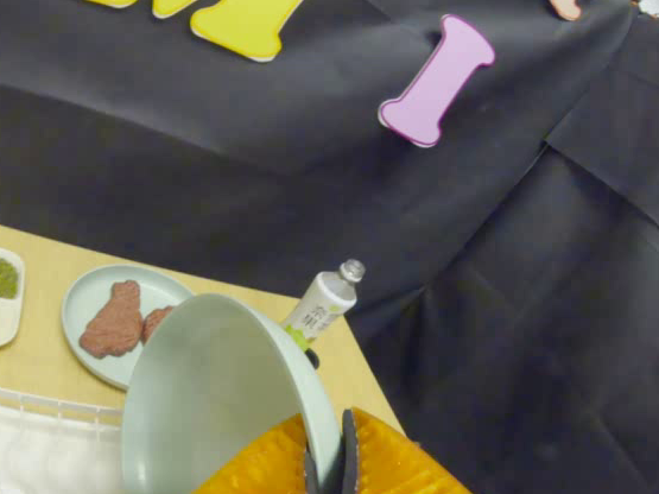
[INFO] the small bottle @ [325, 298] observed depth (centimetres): 45
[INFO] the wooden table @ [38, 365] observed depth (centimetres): 30
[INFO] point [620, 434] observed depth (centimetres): 54
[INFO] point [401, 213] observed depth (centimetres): 80
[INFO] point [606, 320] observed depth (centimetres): 66
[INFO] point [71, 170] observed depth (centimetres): 46
